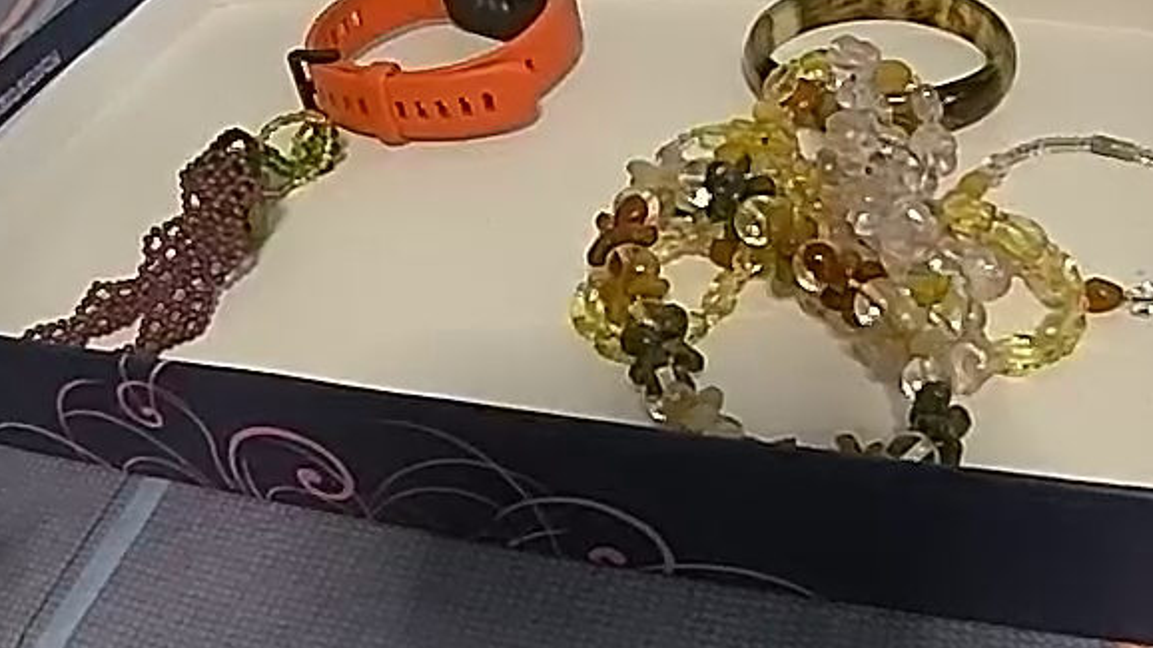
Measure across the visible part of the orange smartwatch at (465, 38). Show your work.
True span ≈ 6.8 cm
Opposite edges: (289, 59), (578, 26)
Apparent span = √((578 − 289)² + (59 − 26)²) = 291 px
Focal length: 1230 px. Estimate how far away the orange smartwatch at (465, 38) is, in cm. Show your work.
Depth = focal length × true span ÷ apparent span = 1230 × 6.8 ÷ 291 = 28.7 cm
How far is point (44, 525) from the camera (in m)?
0.204
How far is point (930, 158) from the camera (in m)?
0.211
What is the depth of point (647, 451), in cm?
15.6
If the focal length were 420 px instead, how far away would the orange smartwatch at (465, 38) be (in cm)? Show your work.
Depth = focal length × true span ÷ apparent span = 420 × 6.8 ÷ 291 = 9.8 cm
